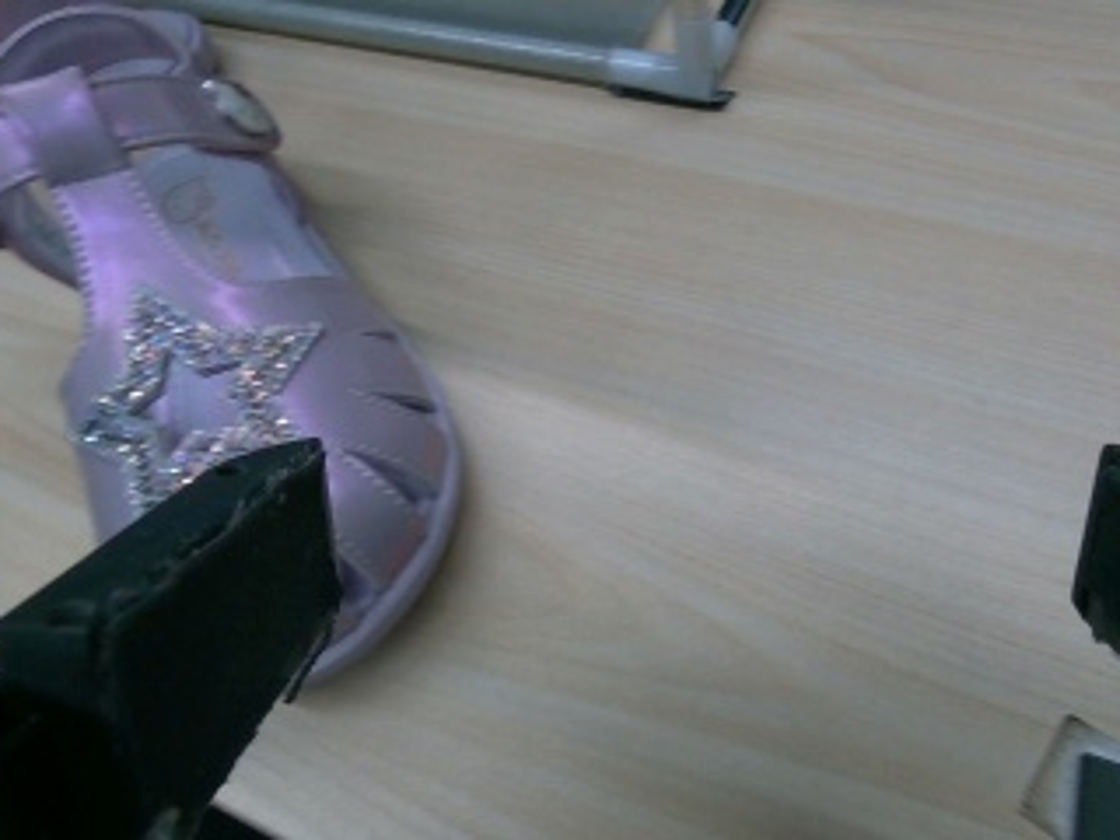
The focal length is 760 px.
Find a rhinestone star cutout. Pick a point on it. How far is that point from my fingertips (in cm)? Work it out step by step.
Where the fingertips would meet: pixel (695, 463), depth ≈ 11.2 cm
Rhinestone star cutout: pixel (257, 355), depth ≈ 14.6 cm
Ahead = object depth − fingertip depth = 14.6 − 11.2 = 3.4 cm
Right of the fingertips ≈ -8.2 cm
Down from the fingertips ≈ -1.9 cm
Total distance = √(ahead² + right² + down²) = √(3.4² + (-8.2)² + (-1.9)²) = 9.1 cm
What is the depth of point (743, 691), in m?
0.147
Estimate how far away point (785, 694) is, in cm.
14.6
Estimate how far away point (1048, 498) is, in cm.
16.0
